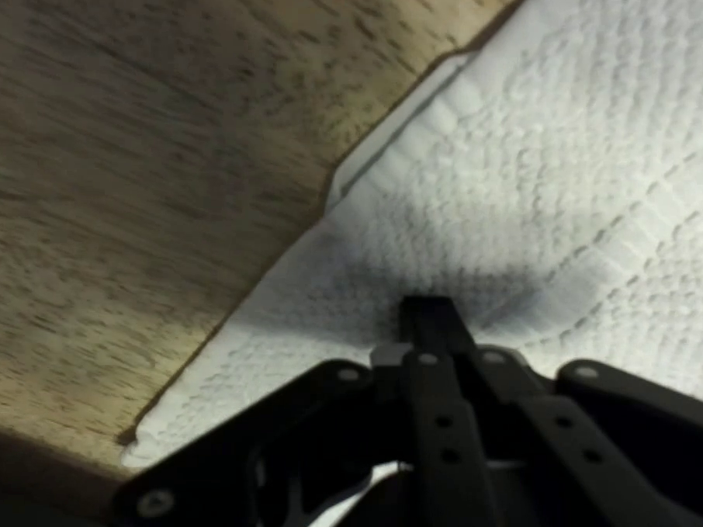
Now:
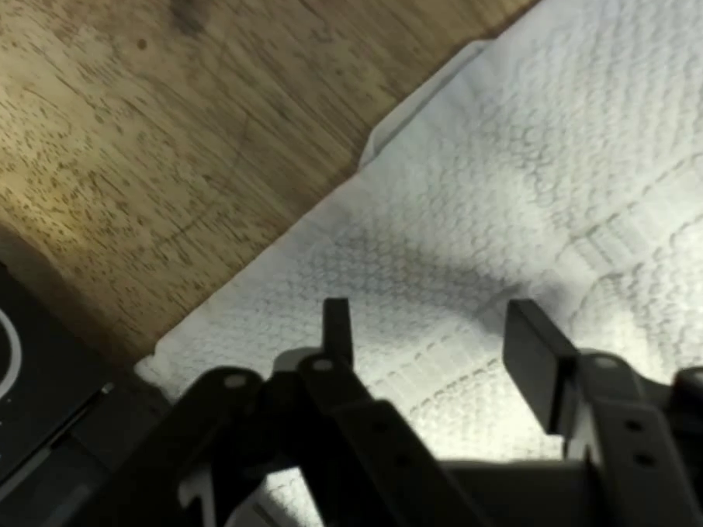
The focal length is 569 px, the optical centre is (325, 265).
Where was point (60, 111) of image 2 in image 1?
out of view
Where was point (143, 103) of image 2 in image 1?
out of view
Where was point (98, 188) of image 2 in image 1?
out of view
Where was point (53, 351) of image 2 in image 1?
out of view
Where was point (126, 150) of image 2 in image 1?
out of view
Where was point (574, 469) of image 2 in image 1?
on the gripper
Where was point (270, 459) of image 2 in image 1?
on the gripper
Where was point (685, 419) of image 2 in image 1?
on the gripper
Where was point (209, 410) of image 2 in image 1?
on the gripper
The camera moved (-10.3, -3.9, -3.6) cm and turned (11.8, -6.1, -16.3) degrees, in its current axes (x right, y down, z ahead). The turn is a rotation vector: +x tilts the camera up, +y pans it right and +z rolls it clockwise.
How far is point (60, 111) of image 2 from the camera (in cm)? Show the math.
In image 1: out of view, so can't triangulate
Estimated depth ≈ 19.5 cm
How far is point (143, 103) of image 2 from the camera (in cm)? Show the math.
In image 1: out of view, so can't triangulate
Estimated depth ≈ 18.8 cm
